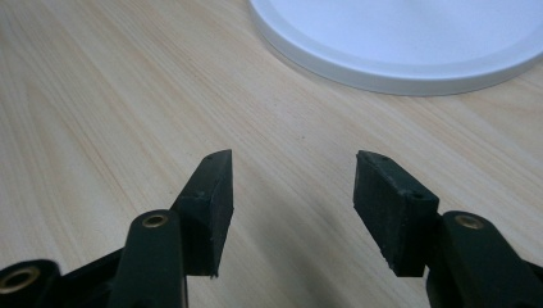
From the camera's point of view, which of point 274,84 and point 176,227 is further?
point 274,84

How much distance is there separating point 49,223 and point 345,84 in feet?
0.542

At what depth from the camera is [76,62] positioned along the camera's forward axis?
0.594ft

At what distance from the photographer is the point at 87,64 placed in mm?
179

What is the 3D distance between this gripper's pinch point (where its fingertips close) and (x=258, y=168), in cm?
2.9

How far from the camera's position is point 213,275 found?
7.3cm

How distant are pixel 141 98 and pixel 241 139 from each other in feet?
0.223

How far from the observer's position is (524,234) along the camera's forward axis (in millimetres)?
115

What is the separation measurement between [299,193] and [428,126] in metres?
0.076

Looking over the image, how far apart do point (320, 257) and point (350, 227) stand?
0.060 feet

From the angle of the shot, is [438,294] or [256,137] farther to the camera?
[256,137]

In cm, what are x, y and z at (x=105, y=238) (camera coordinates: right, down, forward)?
(-7.5, 3.8, 12.6)

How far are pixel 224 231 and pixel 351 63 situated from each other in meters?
0.113

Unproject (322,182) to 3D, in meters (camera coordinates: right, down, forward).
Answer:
(0.024, 0.014, 0.131)

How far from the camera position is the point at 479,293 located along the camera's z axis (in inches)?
1.85

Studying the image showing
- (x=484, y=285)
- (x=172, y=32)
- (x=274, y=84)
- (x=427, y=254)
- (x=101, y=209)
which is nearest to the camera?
(x=484, y=285)

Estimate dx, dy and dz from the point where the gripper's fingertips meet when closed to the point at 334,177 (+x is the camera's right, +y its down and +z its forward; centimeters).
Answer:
(2.1, 0.5, 2.0)

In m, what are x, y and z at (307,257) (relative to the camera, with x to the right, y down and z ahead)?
(0.015, 0.043, 0.116)

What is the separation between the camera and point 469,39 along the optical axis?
0.153 m

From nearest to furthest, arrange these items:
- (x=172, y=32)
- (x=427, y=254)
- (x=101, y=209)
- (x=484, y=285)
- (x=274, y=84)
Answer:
(x=484, y=285), (x=427, y=254), (x=101, y=209), (x=274, y=84), (x=172, y=32)

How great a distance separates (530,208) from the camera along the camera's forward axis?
11.9cm

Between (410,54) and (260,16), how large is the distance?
0.091m

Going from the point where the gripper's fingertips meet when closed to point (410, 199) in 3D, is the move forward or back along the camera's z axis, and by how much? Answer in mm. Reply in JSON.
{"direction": "back", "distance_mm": 45}

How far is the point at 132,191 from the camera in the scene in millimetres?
135

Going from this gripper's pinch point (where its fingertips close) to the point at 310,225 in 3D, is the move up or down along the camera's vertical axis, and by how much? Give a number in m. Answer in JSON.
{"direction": "down", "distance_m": 0.025}

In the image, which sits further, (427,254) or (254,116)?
(254,116)

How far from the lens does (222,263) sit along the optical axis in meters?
0.118
